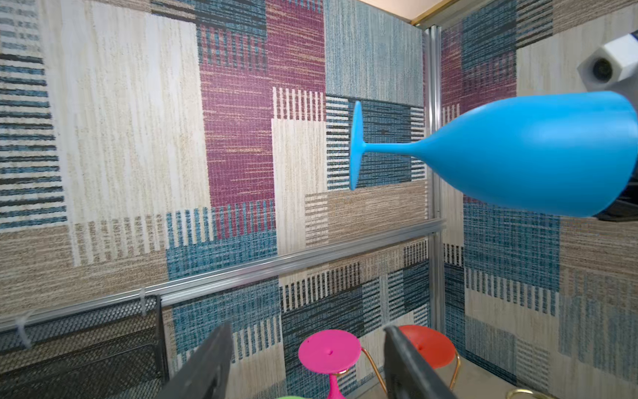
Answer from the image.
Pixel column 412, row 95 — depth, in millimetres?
770
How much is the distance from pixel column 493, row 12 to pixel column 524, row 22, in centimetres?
8.6
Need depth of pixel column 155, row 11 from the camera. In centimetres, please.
38.6
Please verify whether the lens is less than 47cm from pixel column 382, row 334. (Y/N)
N
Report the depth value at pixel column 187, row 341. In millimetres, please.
461
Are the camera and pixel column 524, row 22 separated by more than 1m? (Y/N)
N
